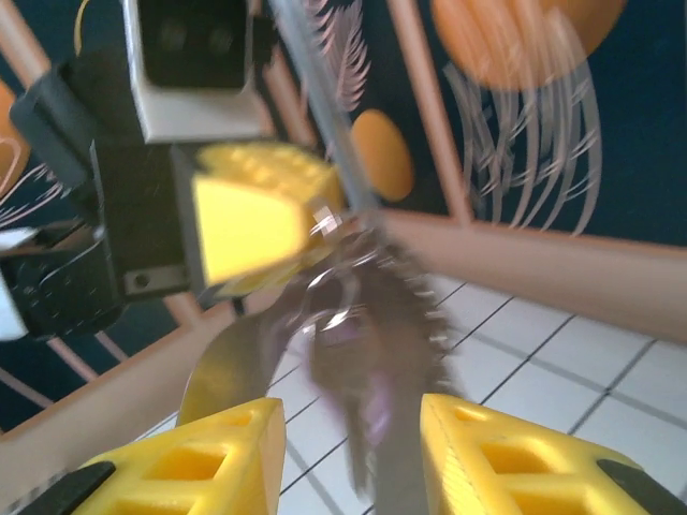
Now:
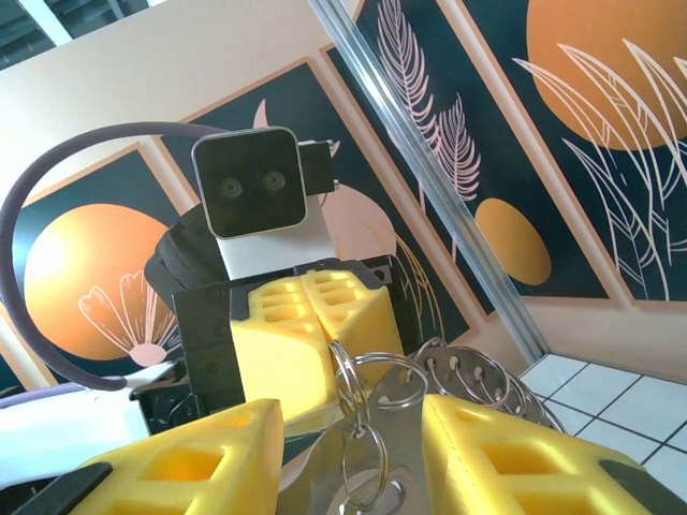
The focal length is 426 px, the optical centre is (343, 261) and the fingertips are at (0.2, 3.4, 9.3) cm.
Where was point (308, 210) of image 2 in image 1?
[247, 80]
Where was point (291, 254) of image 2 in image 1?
[217, 124]
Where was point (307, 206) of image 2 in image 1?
[246, 75]
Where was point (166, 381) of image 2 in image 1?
[32, 248]
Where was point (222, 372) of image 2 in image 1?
[143, 235]
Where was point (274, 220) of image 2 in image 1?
[215, 78]
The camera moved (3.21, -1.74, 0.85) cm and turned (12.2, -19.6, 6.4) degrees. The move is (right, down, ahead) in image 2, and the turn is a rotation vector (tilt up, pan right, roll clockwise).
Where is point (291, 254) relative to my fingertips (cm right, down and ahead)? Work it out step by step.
Match in image 1: (217, 124)
Lens distortion: small
Without the rotation = (217, 124) rotated by (-12.2, 19.6, -6.4) degrees = (360, 229)
Parallax in x = 360 - 291 = 69 px
Pixels from centre = 360 - 343 = 17 px
Depth = (focal length × move right - pixels from centre × move ahead) / parallax = (426 × 3.21 - 17 × 0.85) / 69 = (1367.46 - 14.45) / 69 = 1353.01 / 69 = 19.6 cm
Right of the camera = (x - centre x) × depth / focal length = (291 - 343) × 19.6 / 426 = -2.4 cm
Down from the camera = (y - centre y) × depth / focal length = (254 - 261) × 19.6 / 426 = -0.3 cm
From the fingertips = (right, down, depth) - fingertips = (-2.4, -0.3, 19.6) - (0.2, 3.4, 9.3) = (-2.6, -3.7, 10.3) cm
Between the fingers? no
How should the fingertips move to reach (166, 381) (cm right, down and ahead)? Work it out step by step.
Match in image 1: (32, 248)
Lens distortion: small
Without the rotation = (32, 248) rotated by (-12.2, 19.6, -6.4) degrees = (218, 358)
Parallax in x = 218 - 166 = 52 px
Pixels from centre = 218 - 343 = -125 px
Depth = (focal length × move right - pixels from centre × move ahead) / parallax = (426 × 3.21 - (-125) × 0.85) / 52 = (1367.46 - (-106.25)) / 52 = 1473.71 / 52 = 28.3 cm
Right of the camera = (x - centre x) × depth / focal length = (166 - 343) × 28.3 / 426 = -11.8 cm
Down from the camera = (y - centre y) × depth / focal length = (381 - 261) × 28.3 / 426 = 8.0 cm
From the fingertips = (right, down, depth) - fingertips = (-11.8, 8.0, 28.3) - (0.2, 3.4, 9.3) = (-12.0, 4.6, 19.0) cm
Between the fingers? no
